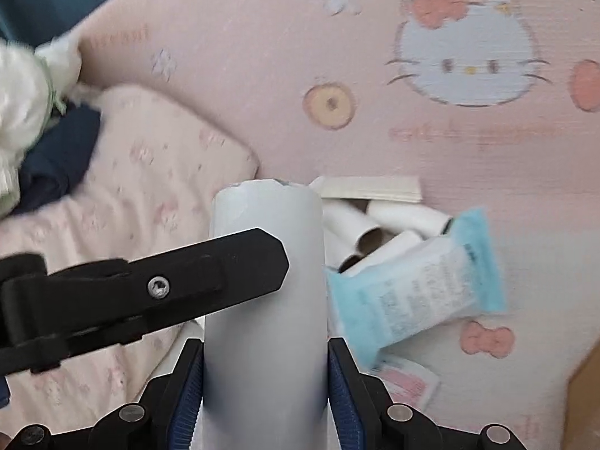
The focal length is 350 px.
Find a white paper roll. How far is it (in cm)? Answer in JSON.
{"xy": [266, 347], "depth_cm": 9.3}
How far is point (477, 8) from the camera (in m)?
0.252
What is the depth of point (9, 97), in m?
0.335
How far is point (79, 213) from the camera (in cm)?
41.9
